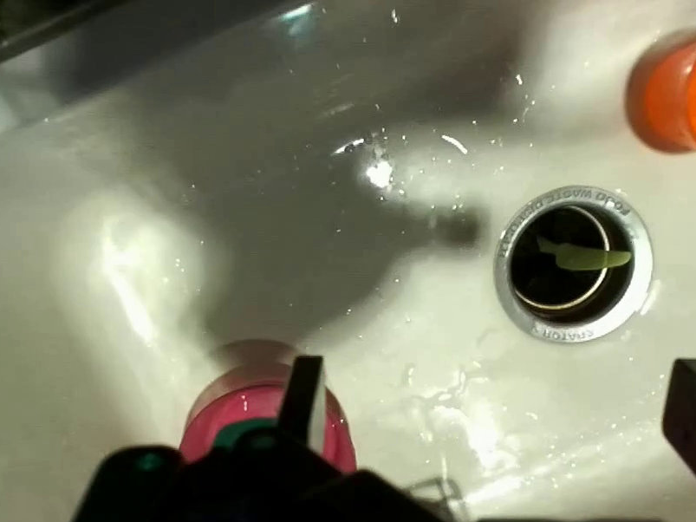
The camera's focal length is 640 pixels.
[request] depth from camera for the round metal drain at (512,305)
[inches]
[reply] 18.2 in
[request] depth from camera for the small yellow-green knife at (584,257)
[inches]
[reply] 17.9 in
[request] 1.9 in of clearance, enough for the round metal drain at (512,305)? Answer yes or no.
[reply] no
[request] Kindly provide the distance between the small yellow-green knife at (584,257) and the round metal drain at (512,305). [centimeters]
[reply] 6.1 cm
